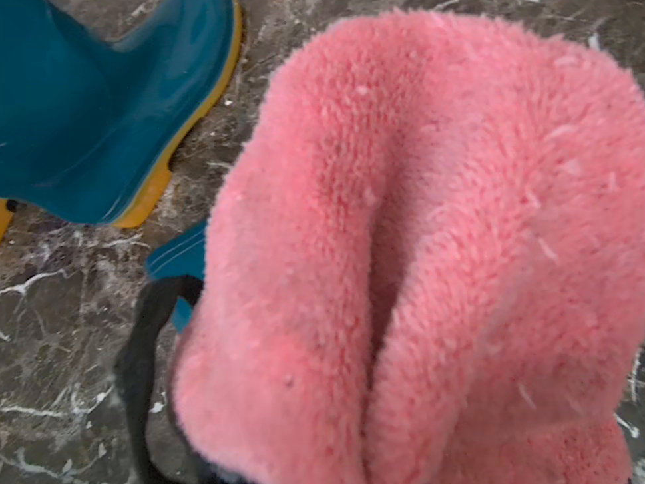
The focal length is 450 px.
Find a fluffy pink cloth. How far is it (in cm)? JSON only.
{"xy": [444, 234], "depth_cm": 8.1}
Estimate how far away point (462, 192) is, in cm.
8.2
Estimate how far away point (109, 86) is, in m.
0.354
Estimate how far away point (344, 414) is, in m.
0.072
